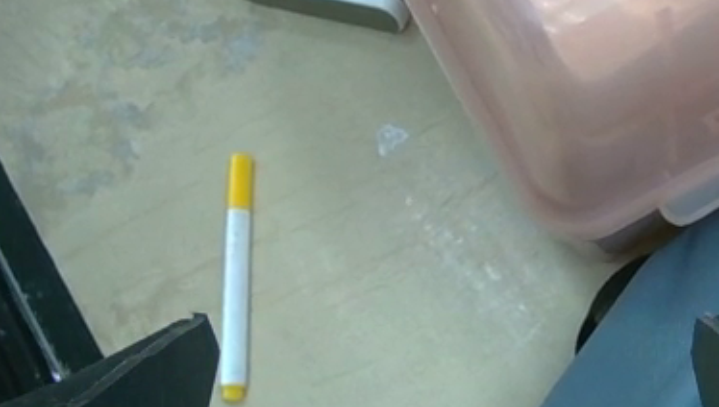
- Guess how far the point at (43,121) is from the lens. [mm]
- Its depth is about 504 millimetres.
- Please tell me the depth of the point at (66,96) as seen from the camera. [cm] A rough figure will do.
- 50 centimetres, roughly.
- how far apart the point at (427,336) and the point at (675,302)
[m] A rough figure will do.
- They're about 0.13 metres apart.
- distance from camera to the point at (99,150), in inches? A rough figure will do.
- The camera is 19 inches from the point at (99,150).
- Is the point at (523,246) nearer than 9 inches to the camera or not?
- No
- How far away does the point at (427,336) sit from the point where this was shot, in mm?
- It's about 392 millimetres away.
